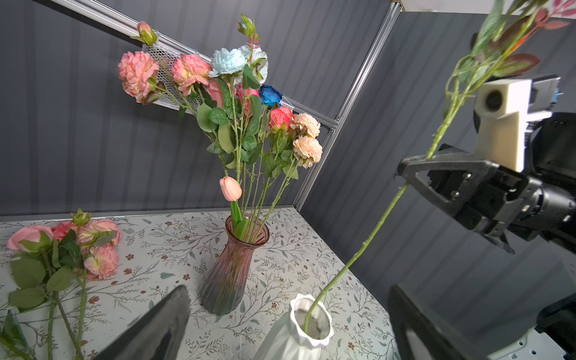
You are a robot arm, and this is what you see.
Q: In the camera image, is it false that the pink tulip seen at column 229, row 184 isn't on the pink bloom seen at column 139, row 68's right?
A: Yes
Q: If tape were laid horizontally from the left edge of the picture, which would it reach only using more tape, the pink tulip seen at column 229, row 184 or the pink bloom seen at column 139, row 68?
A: The pink tulip
